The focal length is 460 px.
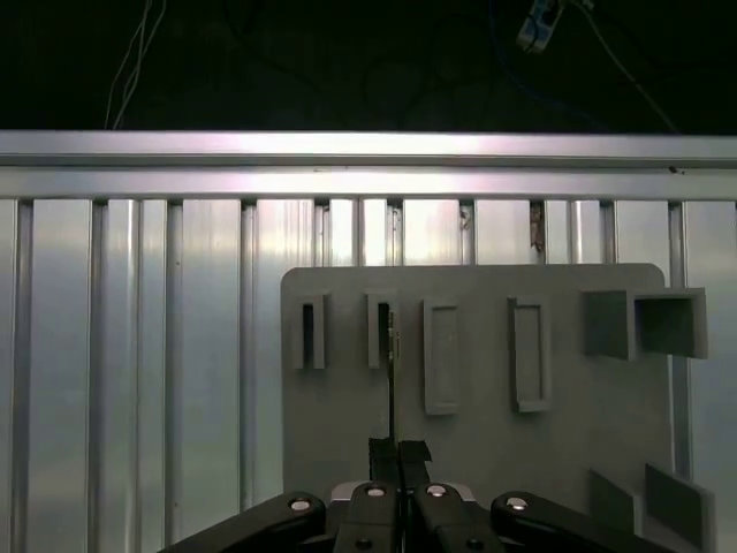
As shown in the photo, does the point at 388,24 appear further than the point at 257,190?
Yes

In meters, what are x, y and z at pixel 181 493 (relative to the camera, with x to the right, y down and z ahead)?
(-0.098, 0.111, 0.240)

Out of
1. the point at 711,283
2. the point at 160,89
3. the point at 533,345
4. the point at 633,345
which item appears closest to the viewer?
the point at 633,345

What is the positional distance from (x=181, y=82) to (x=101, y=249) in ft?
3.26

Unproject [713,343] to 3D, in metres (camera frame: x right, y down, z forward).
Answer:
(0.195, 0.034, 0.254)

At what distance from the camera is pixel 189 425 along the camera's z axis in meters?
0.24

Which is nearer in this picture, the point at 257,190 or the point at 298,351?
the point at 298,351

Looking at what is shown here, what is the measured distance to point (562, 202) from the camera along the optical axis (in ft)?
0.83

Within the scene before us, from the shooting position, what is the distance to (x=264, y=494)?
0.789 ft

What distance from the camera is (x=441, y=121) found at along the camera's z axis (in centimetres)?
109.7

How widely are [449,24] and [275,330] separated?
43.71 inches

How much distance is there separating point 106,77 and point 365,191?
112.0 cm

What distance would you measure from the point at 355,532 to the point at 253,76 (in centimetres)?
116.4

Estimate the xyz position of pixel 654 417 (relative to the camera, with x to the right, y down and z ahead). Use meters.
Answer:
(0.155, 0.072, 0.243)

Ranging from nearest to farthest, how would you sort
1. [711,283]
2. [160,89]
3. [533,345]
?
[533,345] < [711,283] < [160,89]

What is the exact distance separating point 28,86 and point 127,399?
1.19m

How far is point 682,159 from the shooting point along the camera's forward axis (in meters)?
0.26

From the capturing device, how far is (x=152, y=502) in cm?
23.9

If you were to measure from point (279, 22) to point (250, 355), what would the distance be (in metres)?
1.09

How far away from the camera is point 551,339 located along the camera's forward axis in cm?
24.3

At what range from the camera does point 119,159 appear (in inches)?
9.74

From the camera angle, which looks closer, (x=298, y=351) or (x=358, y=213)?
(x=298, y=351)

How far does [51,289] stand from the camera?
242mm
